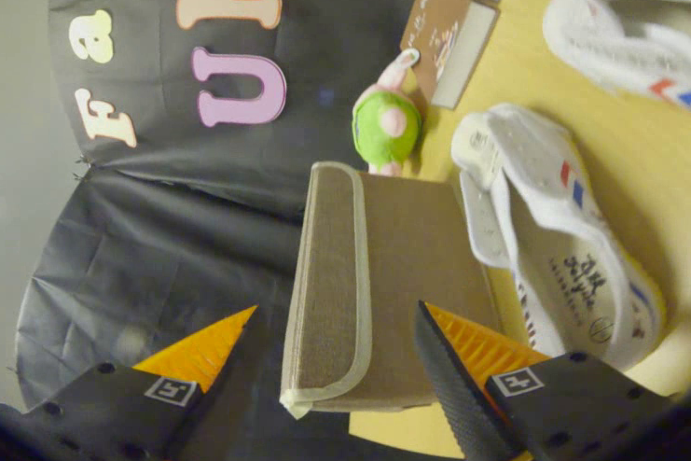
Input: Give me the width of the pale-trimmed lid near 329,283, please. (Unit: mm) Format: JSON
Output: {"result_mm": 53}
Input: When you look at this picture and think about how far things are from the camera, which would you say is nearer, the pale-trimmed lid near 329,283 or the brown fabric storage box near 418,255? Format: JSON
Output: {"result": "pale-trimmed lid"}
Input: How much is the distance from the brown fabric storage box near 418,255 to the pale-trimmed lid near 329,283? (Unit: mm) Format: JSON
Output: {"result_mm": 84}
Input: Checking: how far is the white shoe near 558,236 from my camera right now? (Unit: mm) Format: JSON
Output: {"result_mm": 145}
